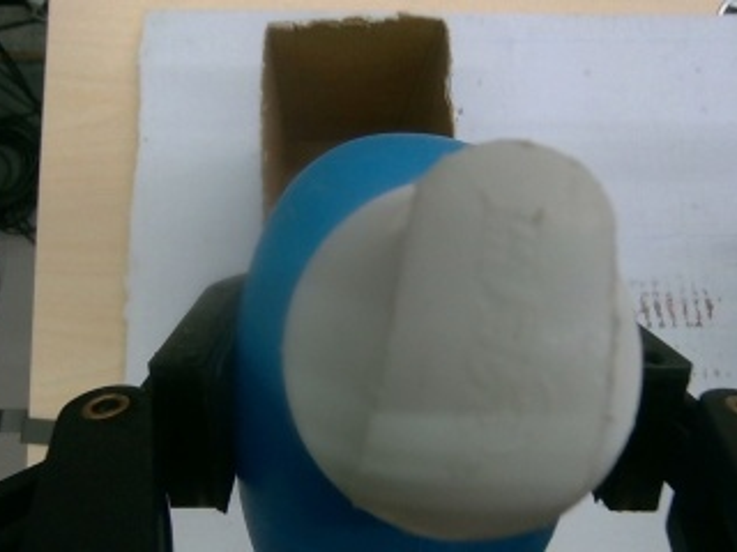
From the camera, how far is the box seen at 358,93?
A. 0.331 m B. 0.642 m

A. 0.331 m

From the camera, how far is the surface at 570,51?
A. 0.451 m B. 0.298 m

A. 0.451 m

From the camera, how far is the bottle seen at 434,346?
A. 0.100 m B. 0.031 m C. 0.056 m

C. 0.056 m

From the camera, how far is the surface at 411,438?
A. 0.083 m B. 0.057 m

B. 0.057 m

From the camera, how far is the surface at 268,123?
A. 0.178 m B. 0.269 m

B. 0.269 m

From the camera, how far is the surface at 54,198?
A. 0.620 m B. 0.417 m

B. 0.417 m

